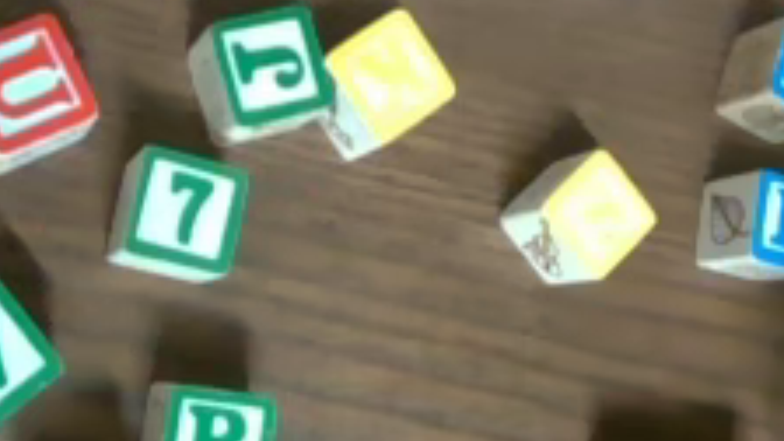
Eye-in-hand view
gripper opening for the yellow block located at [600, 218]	2.9 cm
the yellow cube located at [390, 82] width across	3.6 cm
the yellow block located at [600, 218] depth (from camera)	34.8 cm
